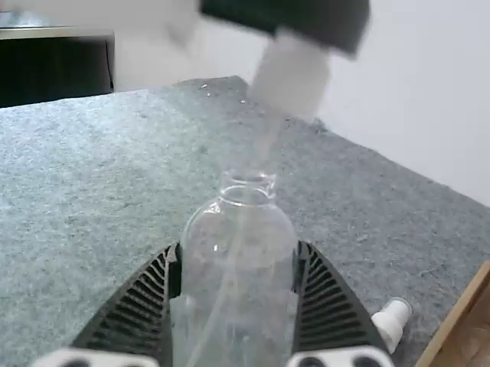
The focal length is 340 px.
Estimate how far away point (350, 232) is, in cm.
31.5
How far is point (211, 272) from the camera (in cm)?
11.5
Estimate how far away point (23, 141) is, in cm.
38.4
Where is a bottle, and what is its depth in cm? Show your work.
Location: (235, 307)
Endpoints: (182, 268), (292, 268)
Size in the image = 292 - 182 = 110 px
Actual size ~ 3.8 cm
Distance from the camera = focal length * actual size / size in the image = 340 * 3.8 / 110 = 11.7 cm
